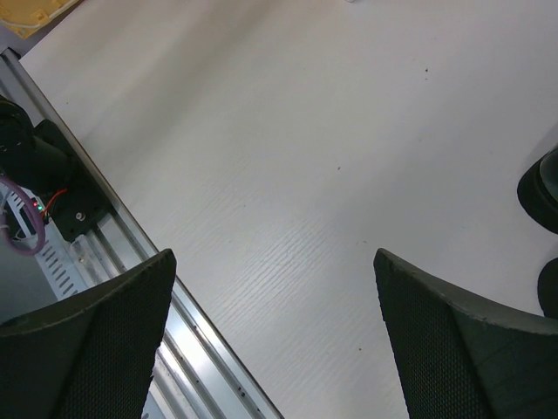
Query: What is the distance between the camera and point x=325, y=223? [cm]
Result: I'd estimate 34.9 cm.
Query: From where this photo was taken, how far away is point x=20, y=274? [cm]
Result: Looks like 43.3 cm.
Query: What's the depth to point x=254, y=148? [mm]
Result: 398 mm, roughly.
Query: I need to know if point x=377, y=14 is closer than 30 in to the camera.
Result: Yes
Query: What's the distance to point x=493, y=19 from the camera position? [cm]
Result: Its depth is about 37.1 cm.
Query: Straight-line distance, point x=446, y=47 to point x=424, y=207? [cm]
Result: 18.9 cm
